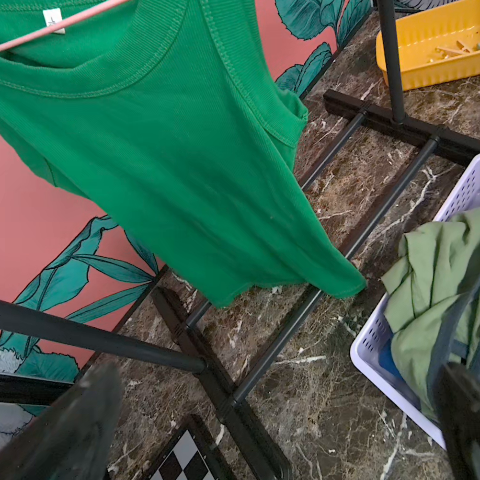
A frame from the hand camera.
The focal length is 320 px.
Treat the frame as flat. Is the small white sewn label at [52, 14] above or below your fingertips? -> above
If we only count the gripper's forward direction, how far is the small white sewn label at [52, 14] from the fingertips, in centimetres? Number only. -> 20.3
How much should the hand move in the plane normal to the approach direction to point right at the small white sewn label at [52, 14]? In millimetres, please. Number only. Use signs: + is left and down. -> [160, -92]
